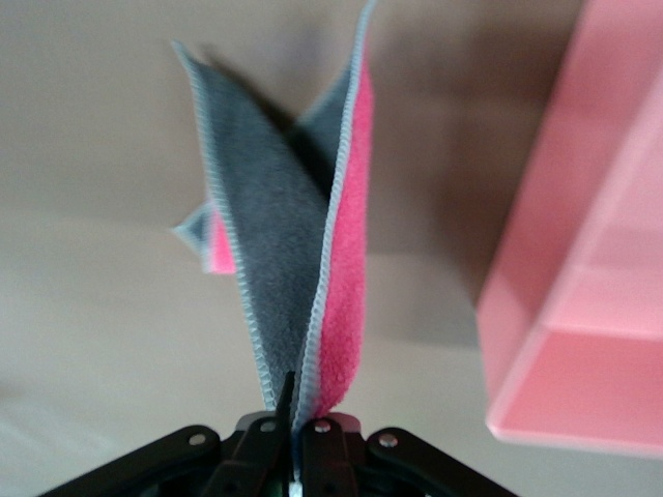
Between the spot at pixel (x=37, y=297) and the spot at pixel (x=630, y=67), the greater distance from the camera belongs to the spot at pixel (x=37, y=297).
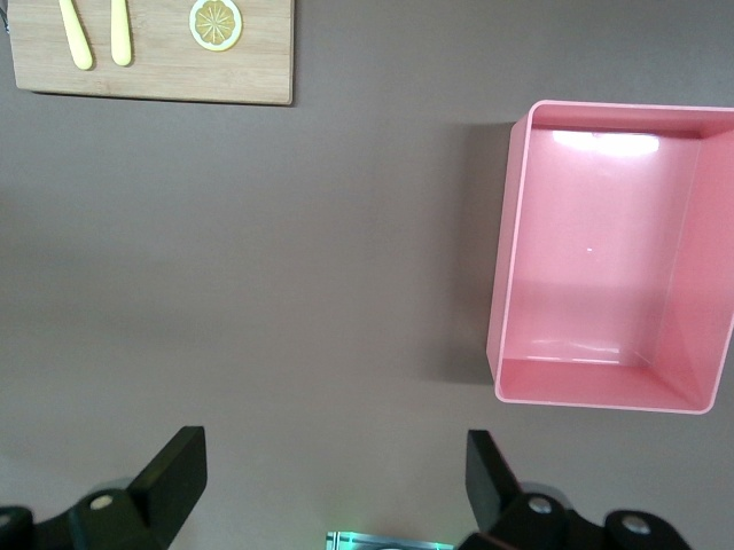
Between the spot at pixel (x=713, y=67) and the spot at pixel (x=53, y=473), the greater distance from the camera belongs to the spot at pixel (x=53, y=473).
